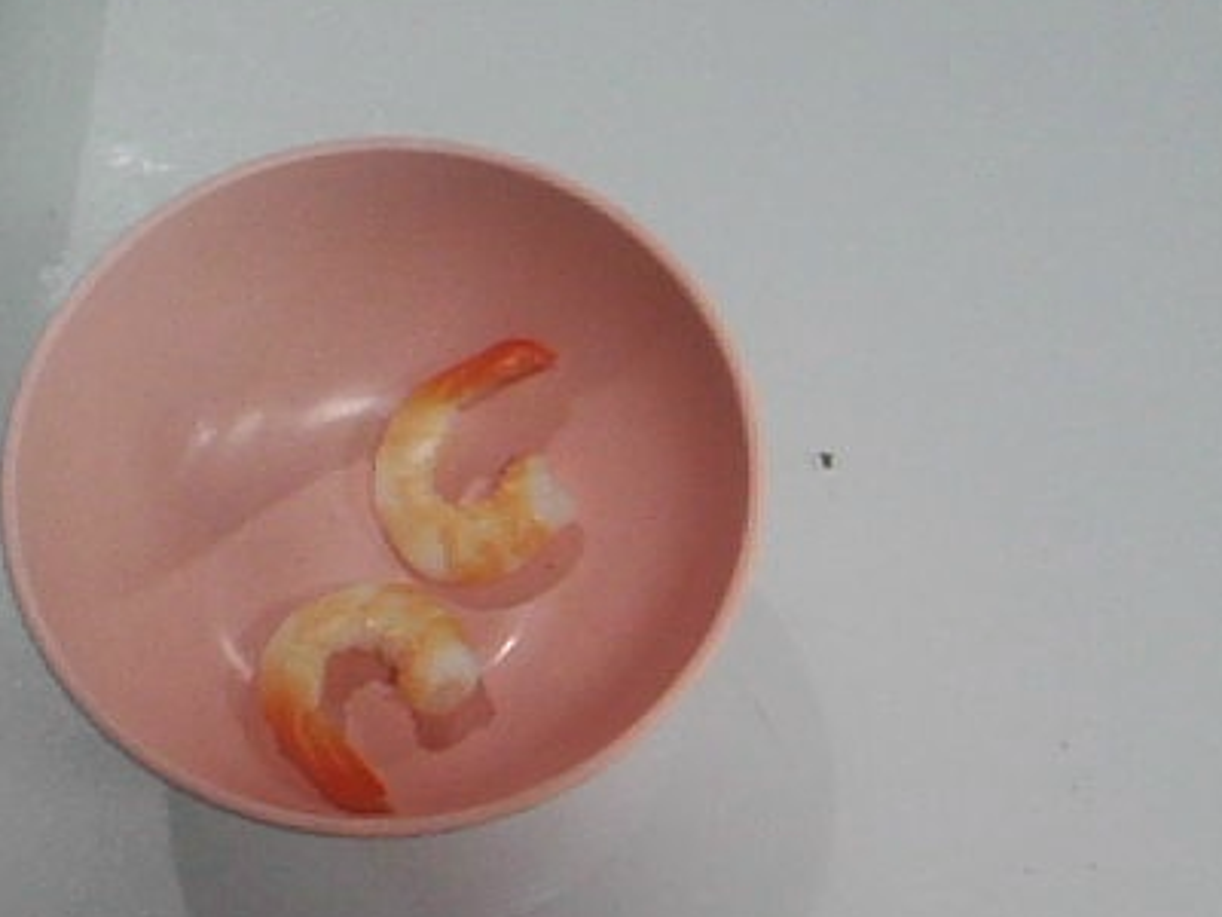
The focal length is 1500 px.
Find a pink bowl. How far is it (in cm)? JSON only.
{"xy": [209, 398], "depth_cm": 30.7}
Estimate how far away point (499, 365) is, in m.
0.32
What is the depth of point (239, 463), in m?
0.32
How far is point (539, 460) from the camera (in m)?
0.32
